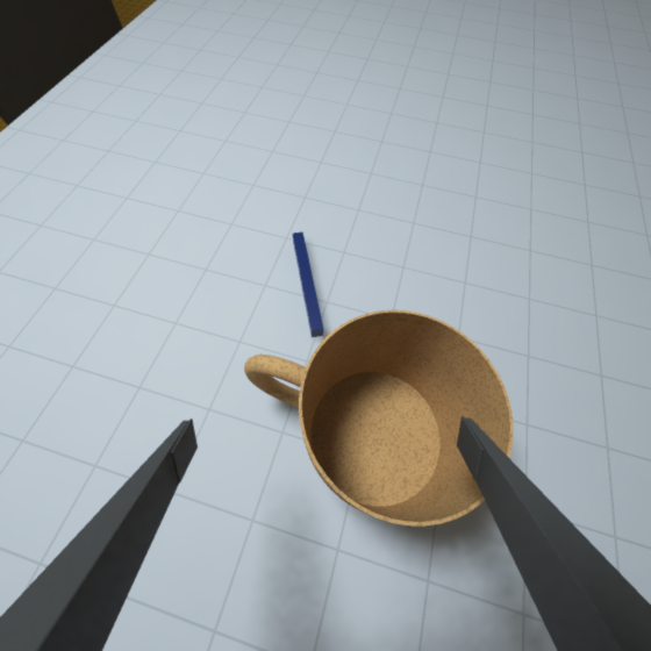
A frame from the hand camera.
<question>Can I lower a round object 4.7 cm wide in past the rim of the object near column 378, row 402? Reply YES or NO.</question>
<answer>YES</answer>
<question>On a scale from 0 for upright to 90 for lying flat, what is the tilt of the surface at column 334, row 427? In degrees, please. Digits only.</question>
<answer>90</answer>
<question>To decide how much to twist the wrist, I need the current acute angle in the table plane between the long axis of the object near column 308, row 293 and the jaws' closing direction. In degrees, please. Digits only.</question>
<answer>79</answer>
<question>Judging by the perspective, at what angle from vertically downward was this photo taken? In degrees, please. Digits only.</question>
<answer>27</answer>
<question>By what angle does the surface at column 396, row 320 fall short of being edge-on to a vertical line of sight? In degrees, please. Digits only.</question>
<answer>0</answer>
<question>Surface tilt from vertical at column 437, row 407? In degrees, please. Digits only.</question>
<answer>5</answer>
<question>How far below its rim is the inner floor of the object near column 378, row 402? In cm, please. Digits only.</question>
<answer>7.8</answer>
